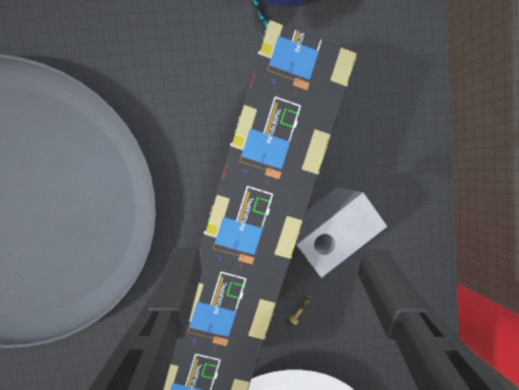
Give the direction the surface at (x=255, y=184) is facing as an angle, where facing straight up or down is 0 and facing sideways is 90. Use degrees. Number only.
0

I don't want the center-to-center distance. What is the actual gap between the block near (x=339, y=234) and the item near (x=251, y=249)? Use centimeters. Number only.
0.7

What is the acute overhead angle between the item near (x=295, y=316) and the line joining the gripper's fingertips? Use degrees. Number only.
55

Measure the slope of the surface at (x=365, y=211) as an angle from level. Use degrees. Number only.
0

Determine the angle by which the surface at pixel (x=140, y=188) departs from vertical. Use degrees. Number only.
70

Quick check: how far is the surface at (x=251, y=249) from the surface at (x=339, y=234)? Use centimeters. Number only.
7.0

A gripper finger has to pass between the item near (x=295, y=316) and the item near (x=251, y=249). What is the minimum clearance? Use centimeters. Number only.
3.7

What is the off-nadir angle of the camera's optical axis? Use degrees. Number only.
7

